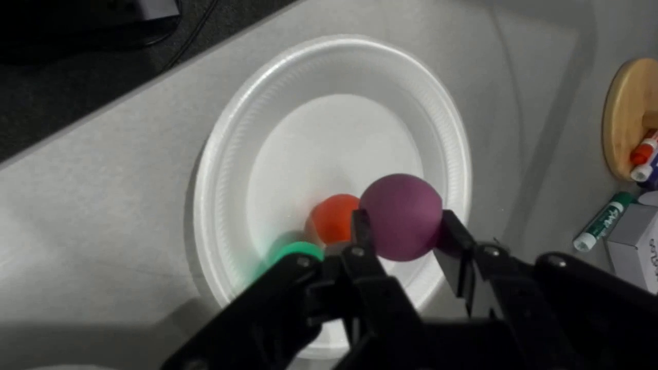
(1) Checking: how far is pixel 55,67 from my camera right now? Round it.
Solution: about 83 cm
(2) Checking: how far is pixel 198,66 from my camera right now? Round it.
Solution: about 22 cm
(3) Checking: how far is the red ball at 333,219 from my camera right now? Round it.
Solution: about 24 cm
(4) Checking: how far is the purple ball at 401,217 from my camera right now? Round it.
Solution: about 16 cm
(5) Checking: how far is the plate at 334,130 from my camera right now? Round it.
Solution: about 27 cm
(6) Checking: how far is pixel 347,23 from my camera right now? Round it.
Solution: about 27 cm
